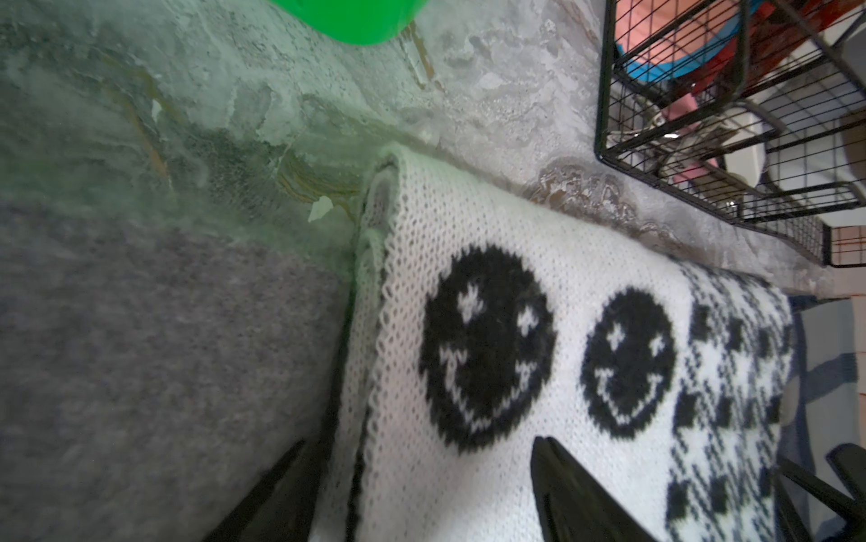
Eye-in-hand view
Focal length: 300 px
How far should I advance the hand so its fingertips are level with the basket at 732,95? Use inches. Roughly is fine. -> 4 inches
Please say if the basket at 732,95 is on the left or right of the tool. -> right
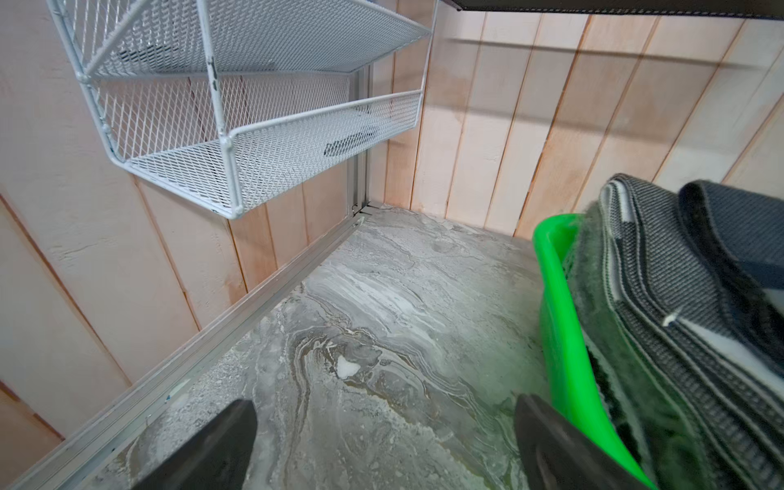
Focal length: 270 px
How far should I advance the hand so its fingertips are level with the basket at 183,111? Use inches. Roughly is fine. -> 7 inches
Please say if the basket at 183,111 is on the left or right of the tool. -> left
